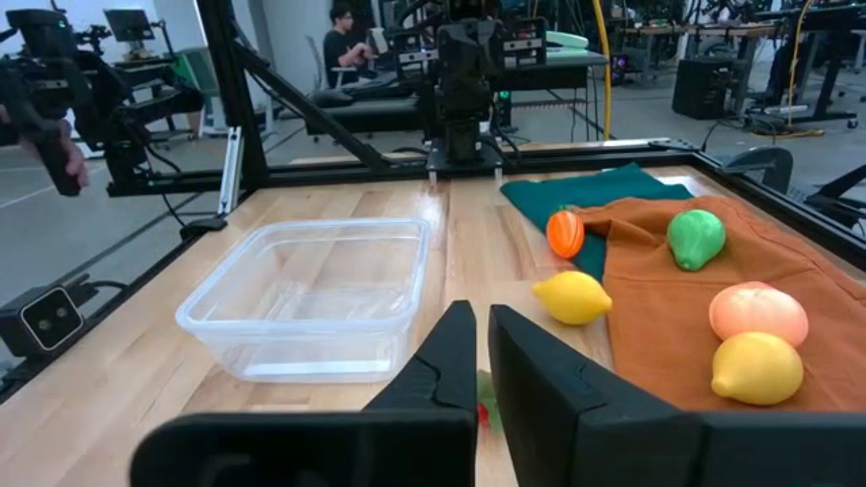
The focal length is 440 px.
- Straight-line distance, gripper fingertips to the yellow lemon seen at (755, 360)?
(a) 47 centimetres (b) 25 centimetres
- (b) 25 centimetres
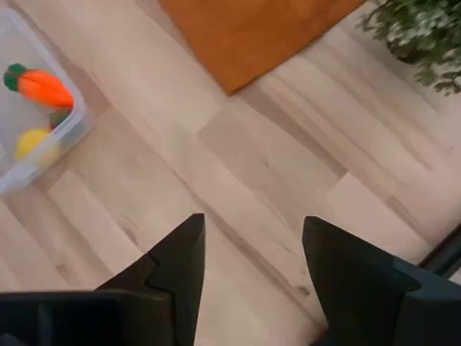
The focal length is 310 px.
- Straight-line distance, gripper fingertips to the orange cloth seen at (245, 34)?
(a) 32 centimetres (b) 45 centimetres
- (a) 32 centimetres
